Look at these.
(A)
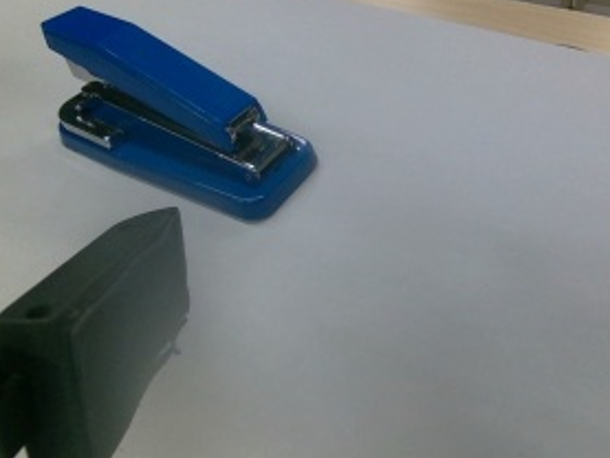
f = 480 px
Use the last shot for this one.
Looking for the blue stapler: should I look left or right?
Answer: Left
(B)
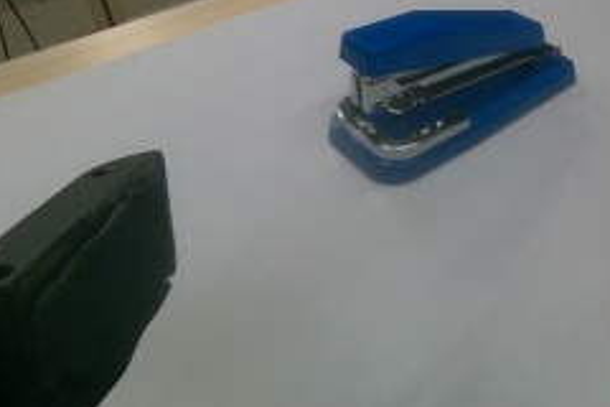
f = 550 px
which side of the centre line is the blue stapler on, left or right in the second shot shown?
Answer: Right
